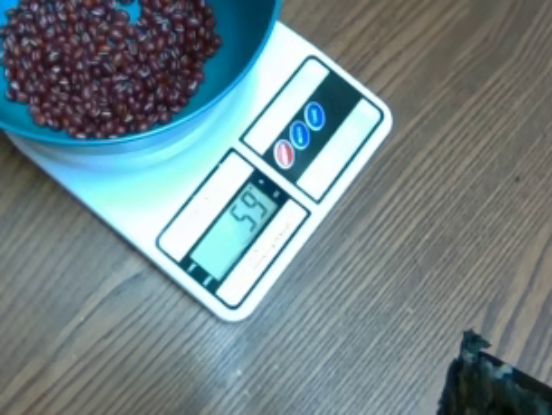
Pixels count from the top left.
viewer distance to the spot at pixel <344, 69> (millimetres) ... 364
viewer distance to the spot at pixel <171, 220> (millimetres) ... 304
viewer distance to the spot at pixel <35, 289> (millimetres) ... 305
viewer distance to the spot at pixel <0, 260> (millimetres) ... 305
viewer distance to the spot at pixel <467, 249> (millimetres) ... 350
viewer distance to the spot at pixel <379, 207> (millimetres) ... 347
